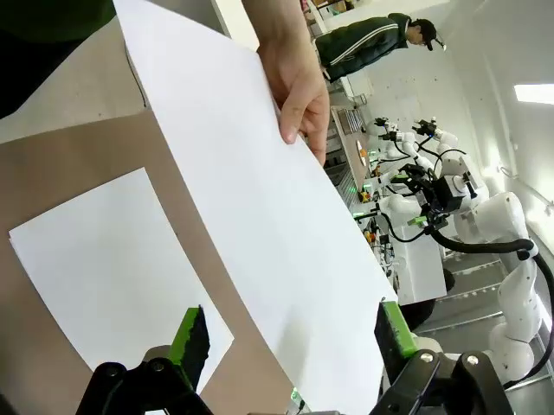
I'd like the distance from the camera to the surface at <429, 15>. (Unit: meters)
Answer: about 3.114 m
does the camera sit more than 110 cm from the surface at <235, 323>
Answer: no
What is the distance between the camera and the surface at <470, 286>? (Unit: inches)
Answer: about 156.3 in
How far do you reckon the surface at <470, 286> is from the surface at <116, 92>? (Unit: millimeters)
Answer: about 4856 mm
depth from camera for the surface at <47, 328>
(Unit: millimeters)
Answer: about 221 mm
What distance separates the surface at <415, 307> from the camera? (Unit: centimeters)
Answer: about 230.1 cm
